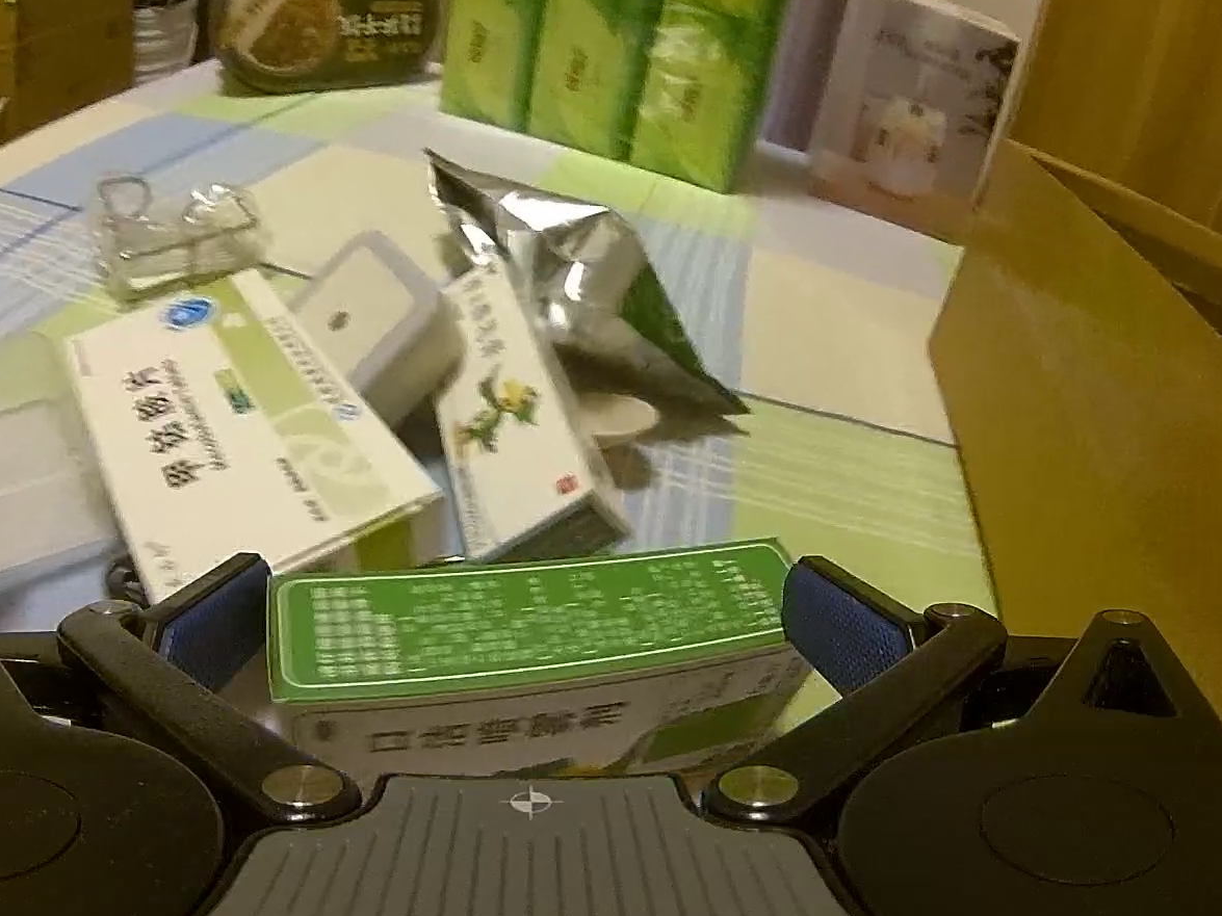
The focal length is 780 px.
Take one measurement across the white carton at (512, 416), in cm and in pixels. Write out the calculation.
Physical size ≈ 4.1 cm
Opposite edges: (443, 439), (572, 398)
Size in the image = sqrt((572 - 443)^2 + (439 - 398)^2) = 135 px
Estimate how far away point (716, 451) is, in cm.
29.1
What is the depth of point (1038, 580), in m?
0.210
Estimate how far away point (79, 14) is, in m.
1.008
